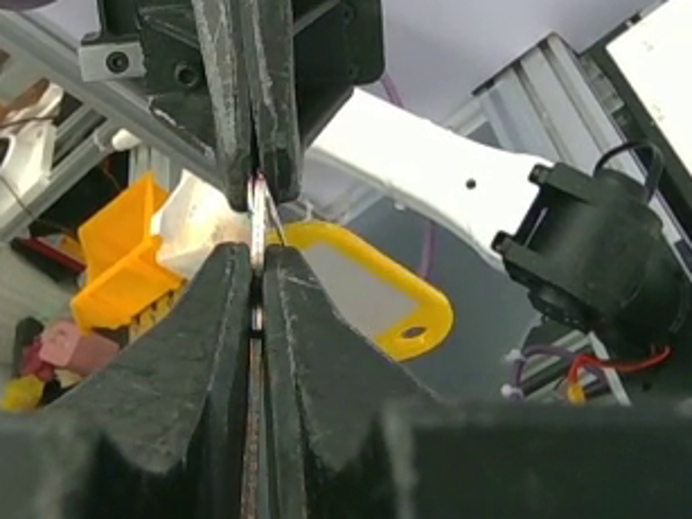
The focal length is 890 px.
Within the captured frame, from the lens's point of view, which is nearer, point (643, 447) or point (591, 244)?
point (643, 447)

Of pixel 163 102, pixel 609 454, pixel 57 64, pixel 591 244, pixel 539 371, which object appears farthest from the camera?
pixel 57 64

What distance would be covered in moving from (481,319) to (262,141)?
1.888 feet

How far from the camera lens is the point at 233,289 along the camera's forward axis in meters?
0.122

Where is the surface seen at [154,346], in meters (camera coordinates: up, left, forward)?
(-0.009, 0.021, 0.099)

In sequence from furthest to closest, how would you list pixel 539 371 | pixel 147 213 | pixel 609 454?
1. pixel 147 213
2. pixel 539 371
3. pixel 609 454

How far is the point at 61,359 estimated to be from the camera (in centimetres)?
252.6

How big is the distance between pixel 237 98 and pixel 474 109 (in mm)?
690

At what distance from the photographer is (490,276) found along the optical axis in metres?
0.729

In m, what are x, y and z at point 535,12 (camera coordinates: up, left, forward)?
(0.218, -0.167, 0.778)

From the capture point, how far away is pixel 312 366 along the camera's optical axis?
0.094m

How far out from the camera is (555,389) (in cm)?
63.3

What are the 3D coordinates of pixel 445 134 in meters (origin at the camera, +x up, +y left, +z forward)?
(0.078, -0.061, 0.552)

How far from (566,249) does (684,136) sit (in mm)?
211

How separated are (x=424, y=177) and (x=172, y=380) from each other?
466 mm

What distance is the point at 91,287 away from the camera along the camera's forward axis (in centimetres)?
101.1

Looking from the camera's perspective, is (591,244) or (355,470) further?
(591,244)

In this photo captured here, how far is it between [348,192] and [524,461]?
2.825 ft

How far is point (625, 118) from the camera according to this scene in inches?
28.12

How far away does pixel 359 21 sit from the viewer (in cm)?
22.7

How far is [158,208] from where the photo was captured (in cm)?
101.2

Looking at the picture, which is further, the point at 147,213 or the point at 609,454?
the point at 147,213

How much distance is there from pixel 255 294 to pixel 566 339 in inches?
21.25
